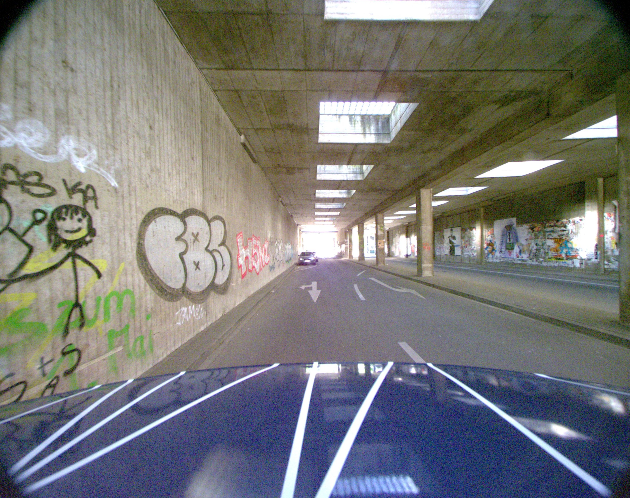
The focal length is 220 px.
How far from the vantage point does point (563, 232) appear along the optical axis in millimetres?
11838

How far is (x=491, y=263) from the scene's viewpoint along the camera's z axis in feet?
54.8

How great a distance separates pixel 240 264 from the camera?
6418 mm

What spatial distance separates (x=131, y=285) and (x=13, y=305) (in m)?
1.01

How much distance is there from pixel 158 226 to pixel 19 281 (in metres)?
1.54

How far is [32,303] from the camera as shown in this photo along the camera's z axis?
168 cm

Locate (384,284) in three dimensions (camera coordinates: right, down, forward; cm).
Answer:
(307, 149, 991)

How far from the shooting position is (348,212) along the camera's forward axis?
1951 centimetres

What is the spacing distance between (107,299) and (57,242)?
72 centimetres

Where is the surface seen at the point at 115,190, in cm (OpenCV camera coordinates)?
(-218, -66, 241)

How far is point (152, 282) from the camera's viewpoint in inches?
115

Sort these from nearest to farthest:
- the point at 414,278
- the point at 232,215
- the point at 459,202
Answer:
the point at 232,215 → the point at 414,278 → the point at 459,202

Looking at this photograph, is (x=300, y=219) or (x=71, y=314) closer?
(x=71, y=314)

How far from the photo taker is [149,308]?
9.30 feet

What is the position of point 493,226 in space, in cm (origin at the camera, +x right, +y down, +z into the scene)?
(1315, -187, 1646)

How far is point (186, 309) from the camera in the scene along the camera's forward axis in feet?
12.0

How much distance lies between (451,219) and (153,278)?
957 inches

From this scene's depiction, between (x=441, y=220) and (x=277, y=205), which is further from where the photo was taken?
(x=441, y=220)

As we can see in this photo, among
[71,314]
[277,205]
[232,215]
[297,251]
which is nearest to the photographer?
[71,314]

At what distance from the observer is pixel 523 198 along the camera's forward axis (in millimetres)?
13808

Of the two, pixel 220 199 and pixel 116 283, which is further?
pixel 220 199

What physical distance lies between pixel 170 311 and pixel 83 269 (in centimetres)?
142

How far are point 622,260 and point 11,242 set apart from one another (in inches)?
289
